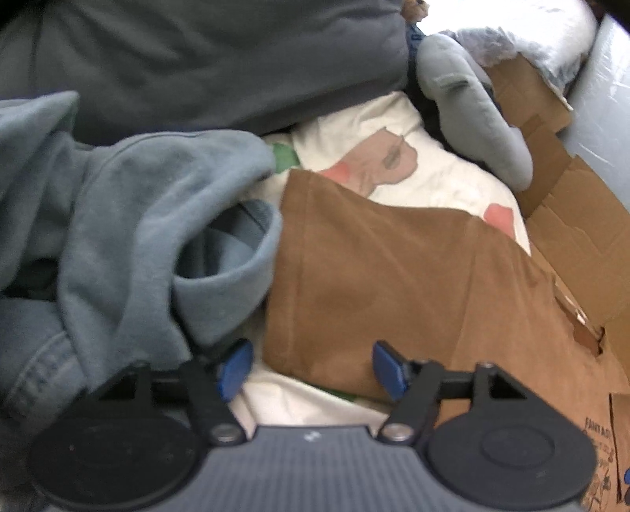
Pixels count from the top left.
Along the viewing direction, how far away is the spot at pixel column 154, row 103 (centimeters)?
I'd estimate 18.8 cm.
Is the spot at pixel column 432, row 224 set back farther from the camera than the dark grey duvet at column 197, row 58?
Yes
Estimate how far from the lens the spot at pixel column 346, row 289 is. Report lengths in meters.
0.192 m from the camera.
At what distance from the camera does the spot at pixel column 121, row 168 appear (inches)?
It's roughly 4.8 in from the lens.
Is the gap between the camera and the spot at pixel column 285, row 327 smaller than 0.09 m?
No
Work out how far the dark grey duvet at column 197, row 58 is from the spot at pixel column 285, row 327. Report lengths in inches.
roughly 9.4 in
